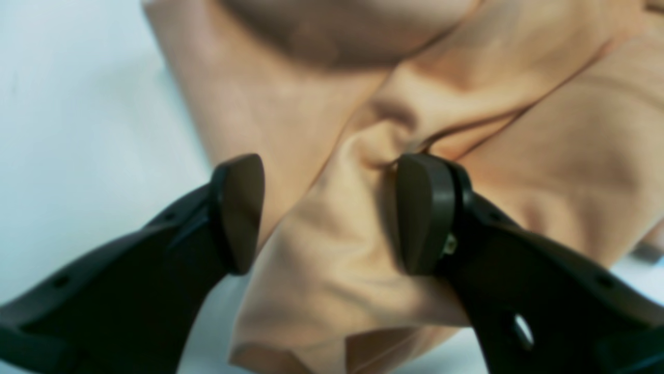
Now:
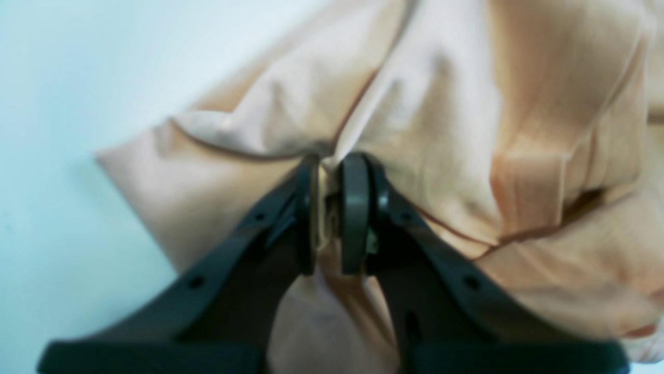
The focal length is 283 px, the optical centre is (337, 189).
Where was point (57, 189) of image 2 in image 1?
[73, 48]
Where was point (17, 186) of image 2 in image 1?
[37, 45]
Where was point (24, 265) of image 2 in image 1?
[32, 124]
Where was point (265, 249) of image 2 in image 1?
on the gripper
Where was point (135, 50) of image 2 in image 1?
out of view
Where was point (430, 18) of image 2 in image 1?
out of view
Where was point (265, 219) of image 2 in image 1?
on the gripper
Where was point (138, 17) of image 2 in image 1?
out of view
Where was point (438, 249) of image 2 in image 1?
on the gripper
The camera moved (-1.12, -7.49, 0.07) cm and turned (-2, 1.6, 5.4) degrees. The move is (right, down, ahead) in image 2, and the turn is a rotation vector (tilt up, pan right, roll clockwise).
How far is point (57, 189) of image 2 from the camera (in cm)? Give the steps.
Match in image 1: (73, 48)
Lens distortion: small
Corrected for the turn = (73, 48) rotated by (2, -1.6, -5.4) degrees = (40, 59)
Shift in y = 59 - 189 = -130 px
Pixels from centre = 59 - 189 = -130 px
Depth = (focal length · move down - pixels from centre · move ahead) / shift = (283 · (-7.49) - (-130) · 0.07) / (-130) = (-2119.67 - (-9.1)) / (-130) = -2110.57 / (-130) = 16.2 cm
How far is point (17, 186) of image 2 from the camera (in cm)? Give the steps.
Match in image 1: (37, 45)
Lens distortion: too large to triangulate
Depth ≈ 16.1 cm
